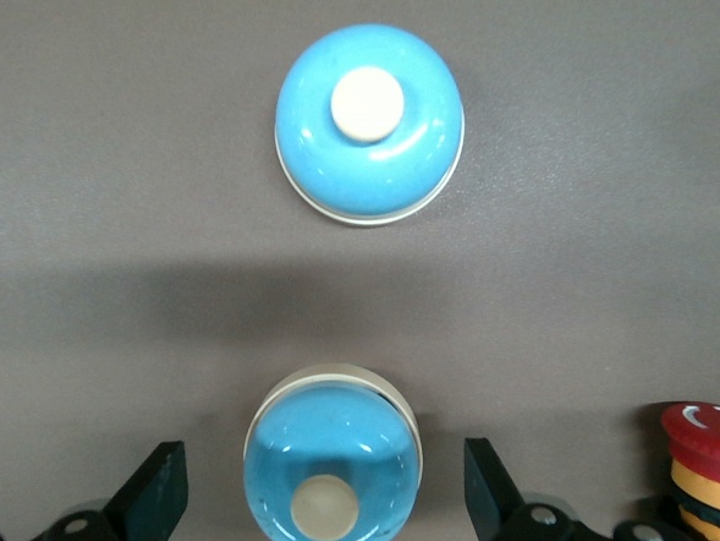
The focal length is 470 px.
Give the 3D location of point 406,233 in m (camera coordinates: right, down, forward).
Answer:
(0.017, -0.013, 0.169)

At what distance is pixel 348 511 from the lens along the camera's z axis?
13.5 centimetres

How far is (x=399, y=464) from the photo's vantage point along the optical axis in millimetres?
144

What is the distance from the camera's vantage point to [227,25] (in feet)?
0.55

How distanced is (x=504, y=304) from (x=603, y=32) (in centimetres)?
9.9

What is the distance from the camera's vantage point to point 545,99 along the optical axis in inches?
6.50

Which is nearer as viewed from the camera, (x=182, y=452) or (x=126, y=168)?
(x=182, y=452)

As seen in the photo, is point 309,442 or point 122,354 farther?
point 122,354

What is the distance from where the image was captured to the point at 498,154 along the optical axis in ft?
0.55

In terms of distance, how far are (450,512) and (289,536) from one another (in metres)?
0.07

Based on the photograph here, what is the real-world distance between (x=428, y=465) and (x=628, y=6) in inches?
6.95

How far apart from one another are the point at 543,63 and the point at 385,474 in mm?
146

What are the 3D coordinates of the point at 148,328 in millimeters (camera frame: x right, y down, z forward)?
(-78, 22, 173)

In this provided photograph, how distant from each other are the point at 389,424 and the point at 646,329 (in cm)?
9.9

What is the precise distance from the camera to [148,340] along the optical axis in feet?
0.57

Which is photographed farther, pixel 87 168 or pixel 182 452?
pixel 87 168

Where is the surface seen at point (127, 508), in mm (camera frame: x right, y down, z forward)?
(-56, 57, 112)

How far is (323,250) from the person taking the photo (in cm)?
17.1

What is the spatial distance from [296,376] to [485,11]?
14.4 centimetres

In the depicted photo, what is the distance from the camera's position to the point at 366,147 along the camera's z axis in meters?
0.14

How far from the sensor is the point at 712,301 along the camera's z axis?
0.17 m
